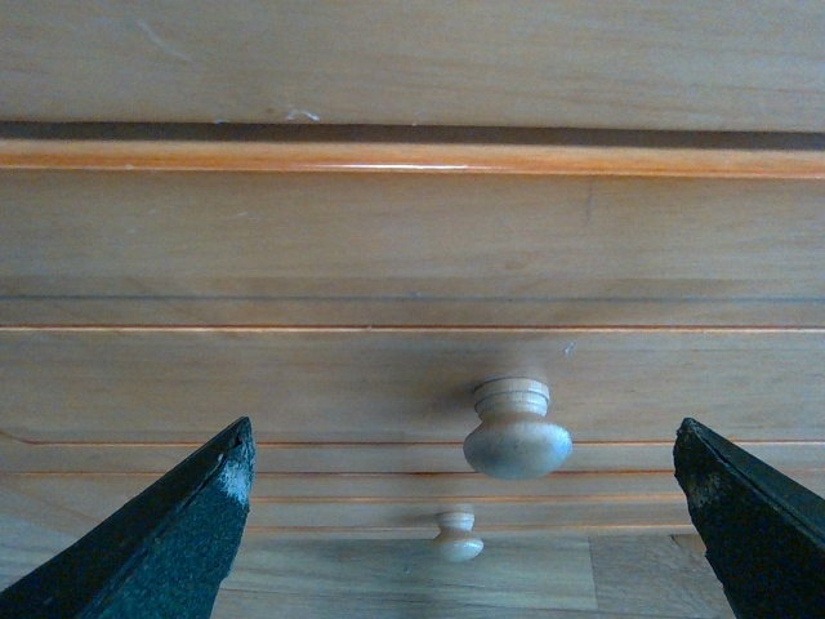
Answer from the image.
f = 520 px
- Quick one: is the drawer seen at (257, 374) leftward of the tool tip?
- Yep
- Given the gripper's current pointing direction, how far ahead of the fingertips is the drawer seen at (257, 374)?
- Looks like 17 mm.
